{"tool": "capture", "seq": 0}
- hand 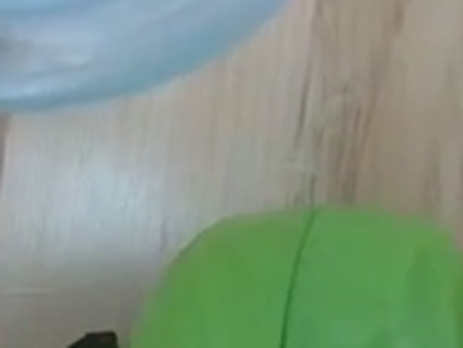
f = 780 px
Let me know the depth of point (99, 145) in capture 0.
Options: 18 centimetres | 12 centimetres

12 centimetres

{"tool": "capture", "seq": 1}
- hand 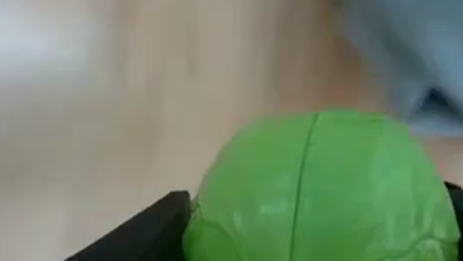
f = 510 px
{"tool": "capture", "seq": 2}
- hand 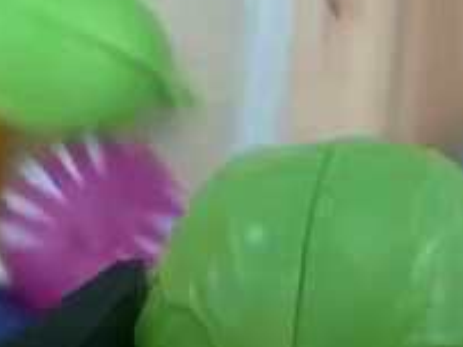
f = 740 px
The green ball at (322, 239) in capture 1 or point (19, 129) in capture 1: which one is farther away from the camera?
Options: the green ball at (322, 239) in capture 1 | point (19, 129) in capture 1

point (19, 129) in capture 1

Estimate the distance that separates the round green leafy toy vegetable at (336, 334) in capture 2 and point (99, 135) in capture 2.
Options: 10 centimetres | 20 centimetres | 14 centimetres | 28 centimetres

14 centimetres

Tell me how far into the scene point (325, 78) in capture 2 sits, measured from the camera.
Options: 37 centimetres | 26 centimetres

26 centimetres

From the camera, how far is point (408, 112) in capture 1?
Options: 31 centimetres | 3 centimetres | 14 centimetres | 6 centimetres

14 centimetres

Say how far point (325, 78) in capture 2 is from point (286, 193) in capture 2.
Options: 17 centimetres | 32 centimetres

17 centimetres

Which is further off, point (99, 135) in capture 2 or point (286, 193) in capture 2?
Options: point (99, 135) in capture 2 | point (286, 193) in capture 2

point (99, 135) in capture 2

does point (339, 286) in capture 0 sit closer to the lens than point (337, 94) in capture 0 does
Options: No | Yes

Yes

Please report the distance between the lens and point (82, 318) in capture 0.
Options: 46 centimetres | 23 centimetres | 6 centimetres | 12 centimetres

12 centimetres

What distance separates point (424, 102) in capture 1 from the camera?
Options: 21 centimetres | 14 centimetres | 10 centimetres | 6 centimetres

14 centimetres

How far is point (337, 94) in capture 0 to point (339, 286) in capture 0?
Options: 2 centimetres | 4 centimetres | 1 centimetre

4 centimetres

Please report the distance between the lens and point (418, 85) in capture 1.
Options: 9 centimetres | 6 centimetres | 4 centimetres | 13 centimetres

13 centimetres

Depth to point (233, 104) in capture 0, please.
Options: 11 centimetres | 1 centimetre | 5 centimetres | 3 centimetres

11 centimetres

